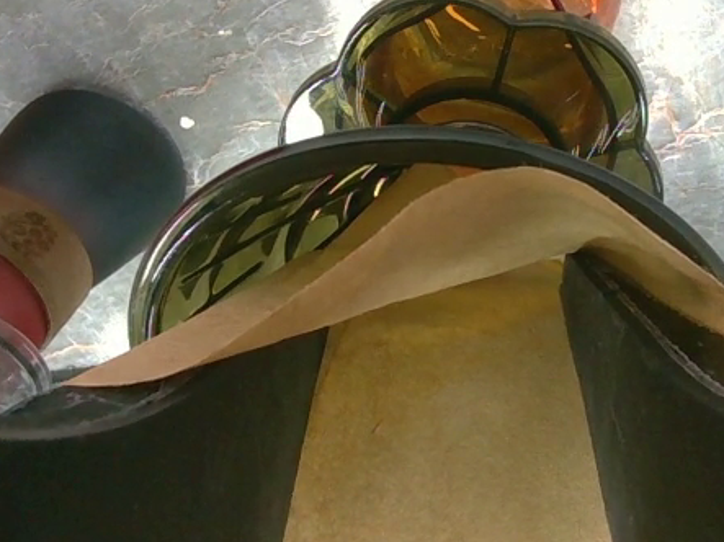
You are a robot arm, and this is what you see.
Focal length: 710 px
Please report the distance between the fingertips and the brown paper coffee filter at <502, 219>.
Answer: The fingertips are 4.6cm from the brown paper coffee filter at <502, 219>.
